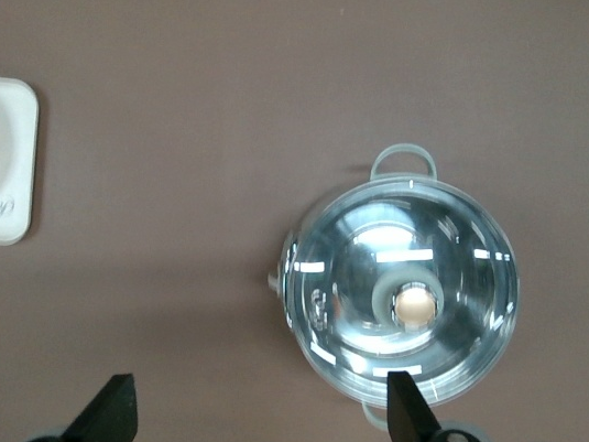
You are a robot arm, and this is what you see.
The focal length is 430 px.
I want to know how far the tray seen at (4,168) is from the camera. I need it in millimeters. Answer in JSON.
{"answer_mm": 576}
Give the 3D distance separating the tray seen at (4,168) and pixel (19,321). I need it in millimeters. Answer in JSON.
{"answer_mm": 215}
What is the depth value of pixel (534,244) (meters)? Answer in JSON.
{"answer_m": 0.571}
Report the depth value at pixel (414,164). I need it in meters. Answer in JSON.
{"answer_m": 0.568}
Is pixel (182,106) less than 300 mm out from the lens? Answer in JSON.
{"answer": false}
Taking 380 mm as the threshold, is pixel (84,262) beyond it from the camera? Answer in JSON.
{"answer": true}
